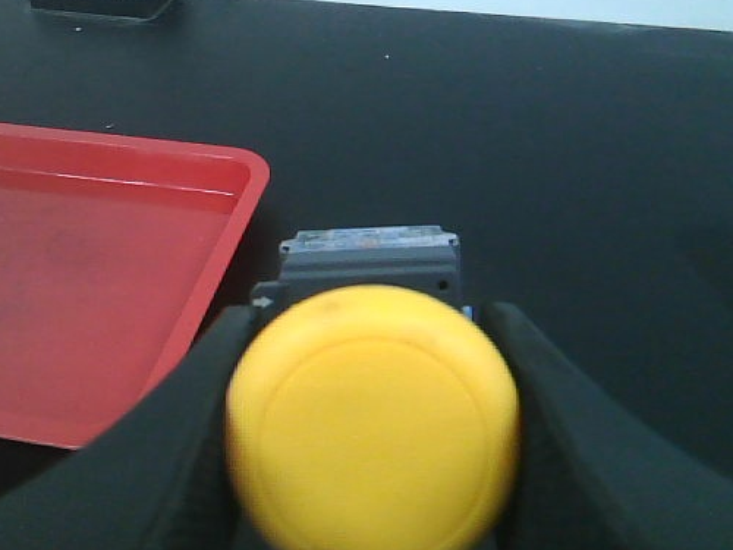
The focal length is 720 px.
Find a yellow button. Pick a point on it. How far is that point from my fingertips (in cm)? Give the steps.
Where the fingertips would meet: at (366, 358), depth ≈ 12.0 cm
Yellow button: at (374, 407), depth ≈ 8.7 cm
Forward = object depth − fingertip depth = 8.7 − 12.0 = -3.3 cm
Right of the fingertips ≈ 0.1 cm
Down from the fingertips ≈ -0.3 cm
Straight-line distance = √(forward² + right² + down²) = √((-3.3)² + 0.1² + (-0.3)²) = 3.3 cm
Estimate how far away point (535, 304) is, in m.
0.477
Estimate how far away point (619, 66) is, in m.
0.741
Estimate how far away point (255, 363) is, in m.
0.094
